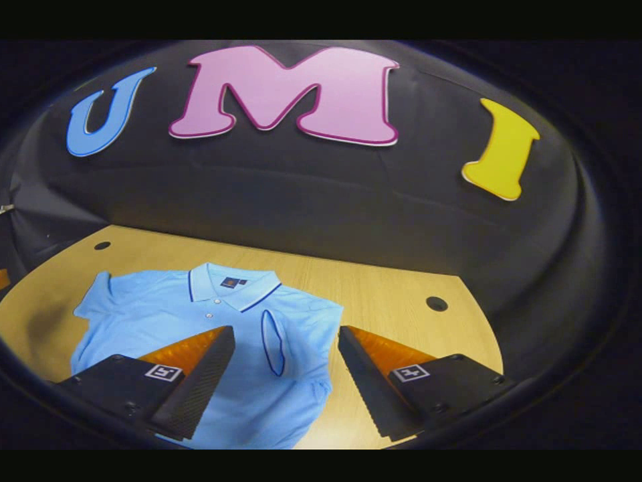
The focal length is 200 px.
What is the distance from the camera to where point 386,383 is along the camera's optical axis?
0.07 m

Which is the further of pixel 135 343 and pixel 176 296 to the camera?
pixel 176 296

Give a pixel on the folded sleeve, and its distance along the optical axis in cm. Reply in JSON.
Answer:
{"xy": [273, 332], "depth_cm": 26.7}

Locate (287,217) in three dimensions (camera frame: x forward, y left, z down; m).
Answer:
(0.407, 0.067, -0.054)

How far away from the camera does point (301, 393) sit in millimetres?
181

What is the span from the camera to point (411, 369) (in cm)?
6.9

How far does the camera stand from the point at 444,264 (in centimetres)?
46.9

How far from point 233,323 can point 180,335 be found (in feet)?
0.29

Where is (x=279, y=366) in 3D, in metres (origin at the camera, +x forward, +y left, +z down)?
(0.213, 0.048, 0.187)

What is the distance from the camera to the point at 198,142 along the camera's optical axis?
27.6cm

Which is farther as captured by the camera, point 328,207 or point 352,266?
point 352,266

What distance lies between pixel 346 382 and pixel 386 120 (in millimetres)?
442

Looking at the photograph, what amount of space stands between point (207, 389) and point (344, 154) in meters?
0.36

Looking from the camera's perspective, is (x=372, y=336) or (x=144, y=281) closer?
(x=372, y=336)

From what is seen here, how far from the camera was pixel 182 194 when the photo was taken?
0.36 m

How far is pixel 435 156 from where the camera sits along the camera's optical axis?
278 mm

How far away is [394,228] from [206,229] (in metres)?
0.43

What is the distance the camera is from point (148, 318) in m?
0.21
